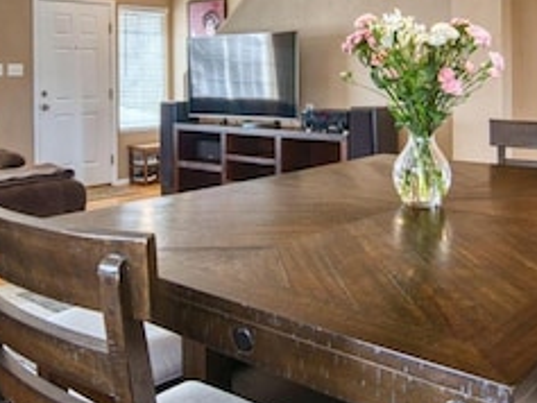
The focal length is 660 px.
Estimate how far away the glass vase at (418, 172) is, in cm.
171.9
